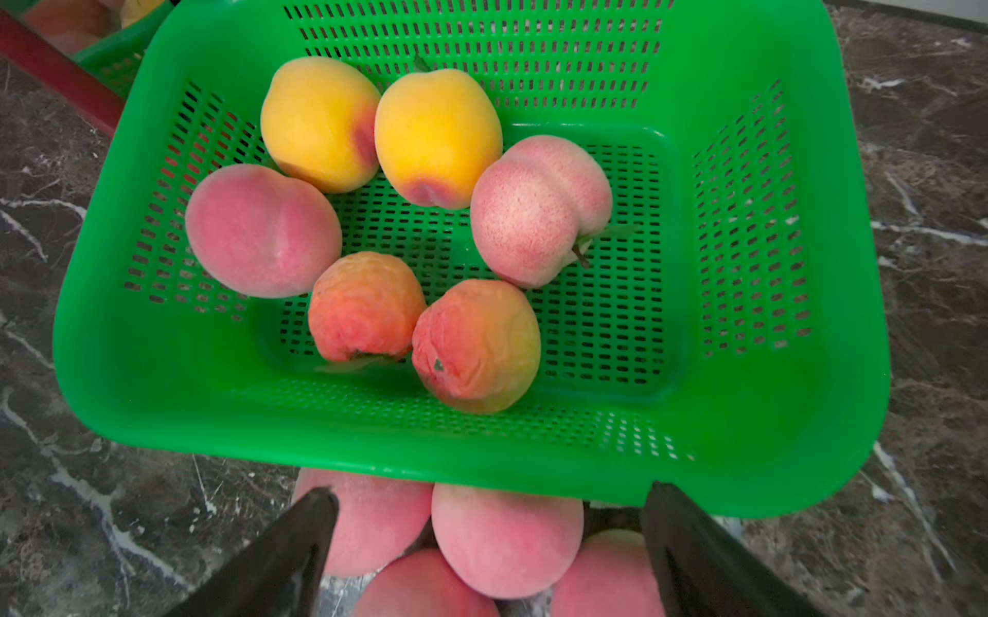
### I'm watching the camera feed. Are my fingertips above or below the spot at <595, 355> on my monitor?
The fingertips appear below the spot at <595, 355> in the picture.

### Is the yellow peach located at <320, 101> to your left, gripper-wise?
Yes

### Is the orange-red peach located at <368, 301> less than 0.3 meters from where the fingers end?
Yes

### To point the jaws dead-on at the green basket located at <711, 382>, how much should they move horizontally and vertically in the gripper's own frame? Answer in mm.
You'd move 127 millimeters to the right and 39 millimeters down.

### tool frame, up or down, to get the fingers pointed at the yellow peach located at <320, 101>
In the end effector's frame, the vertical direction toward the yellow peach located at <320, 101> is up.

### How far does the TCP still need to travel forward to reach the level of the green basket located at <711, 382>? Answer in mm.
Approximately 101 millimeters.

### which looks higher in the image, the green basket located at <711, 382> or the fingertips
In the image, the green basket located at <711, 382> appears higher than the fingertips.

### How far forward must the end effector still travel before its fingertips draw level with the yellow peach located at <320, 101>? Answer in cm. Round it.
18 centimeters in the pointing direction.

